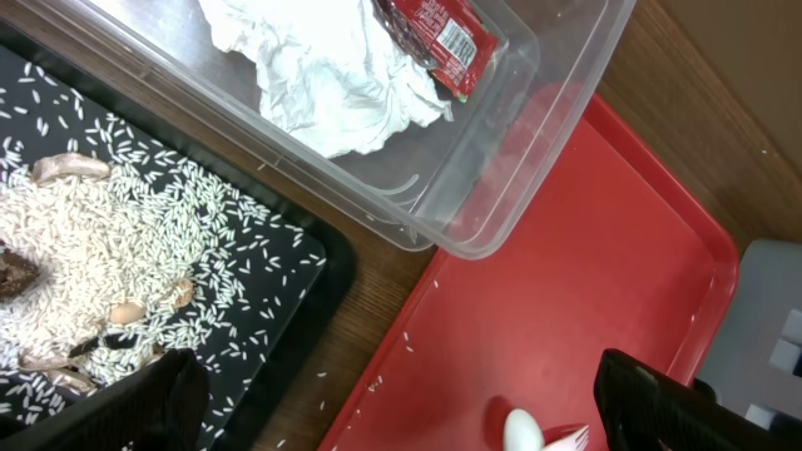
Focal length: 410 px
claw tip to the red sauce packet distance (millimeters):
239
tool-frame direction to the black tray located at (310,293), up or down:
down
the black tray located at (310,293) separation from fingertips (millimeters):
180
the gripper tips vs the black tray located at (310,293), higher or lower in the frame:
lower
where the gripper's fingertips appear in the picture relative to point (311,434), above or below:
above
